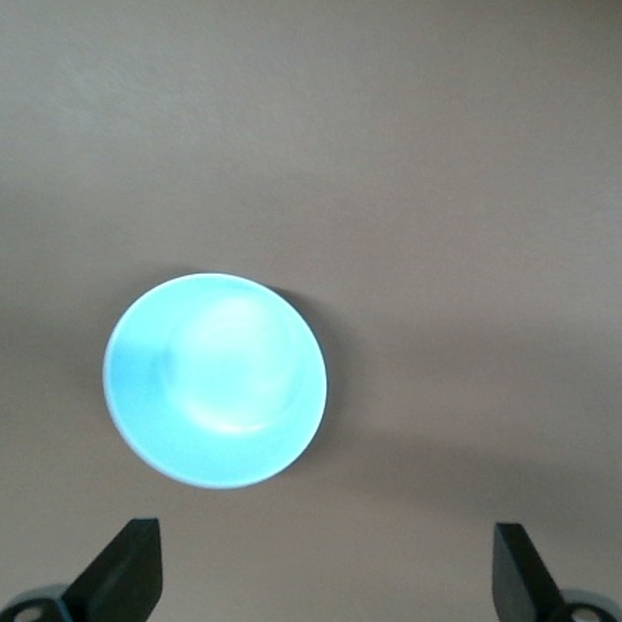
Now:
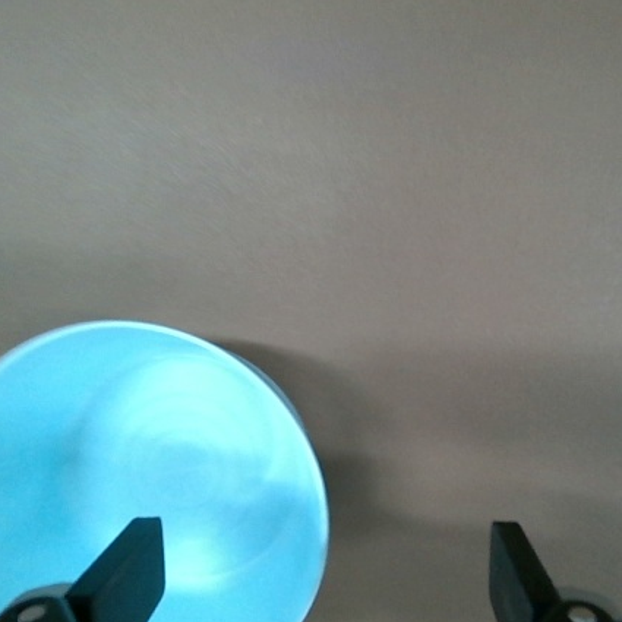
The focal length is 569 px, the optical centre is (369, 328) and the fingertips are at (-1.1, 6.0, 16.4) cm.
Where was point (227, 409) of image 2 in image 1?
[267, 329]
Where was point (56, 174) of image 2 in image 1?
[161, 177]
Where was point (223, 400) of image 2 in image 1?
[264, 323]
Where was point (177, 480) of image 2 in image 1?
[230, 370]
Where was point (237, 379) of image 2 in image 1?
[273, 311]
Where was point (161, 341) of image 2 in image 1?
[229, 284]
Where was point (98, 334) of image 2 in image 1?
[194, 280]
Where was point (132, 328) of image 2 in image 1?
[219, 277]
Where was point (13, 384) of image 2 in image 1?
[141, 311]
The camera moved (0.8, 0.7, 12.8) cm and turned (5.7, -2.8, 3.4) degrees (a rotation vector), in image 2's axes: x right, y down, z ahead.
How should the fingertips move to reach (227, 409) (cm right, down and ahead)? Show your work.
In image 1: (267, 329)
Lens distortion: small
Without the rotation = (267, 329) rotated by (-5.7, 2.8, -3.4) degrees = (297, 391)
Parallax in x = 297 - 227 = 70 px
Pixels from centre = 297 - 369 = -72 px
Depth = (focal length * move right - pixels from centre * move ahead) / parallax = (569 * 0.8 - (-72) * 12.8) / 70 = (455.2 - (-921.6)) / 70 = 1376.8 / 70 = 19.7 cm
Right of the camera = (x - centre x) * depth / focal length = (227 - 369) * 19.7 / 569 = -4.9 cm
Down from the camera = (y - centre y) * depth / focal length = (409 - 328) * 19.7 / 569 = 2.8 cm
Offset = (right, down, depth) - fingertips = (-4.9, 2.8, 19.7) - (-1.1, 6.0, 16.4) = (-3.8, -3.2, 3.3) cm
If I closed now, would that point be between the fingertips? no
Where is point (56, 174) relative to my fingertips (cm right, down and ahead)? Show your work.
In image 1: (161, 177)
Lens distortion: small
Without the rotation = (161, 177) rotated by (-5.7, 2.8, -3.4) degrees = (189, 249)
Parallax in x = 189 - 56 = 133 px
Pixels from centre = 189 - 369 = -180 px
Depth = (focal length * move right - pixels from centre * move ahead) / parallax = (569 * 0.8 - (-180) * 12.8) / 133 = (455.2 - (-2304)) / 133 = 2759.2 / 133 = 20.7 cm
Right of the camera ~ -11.5 cm
Down from the camera ~ -5.7 cm
Offset = (right, down, depth) - fingertips = (-11.5, -5.7, 20.7) - (-1.1, 6.0, 16.4) = (-10.4, -11.7, 4.3) cm
If I closed now, would that point be between the fingertips? no
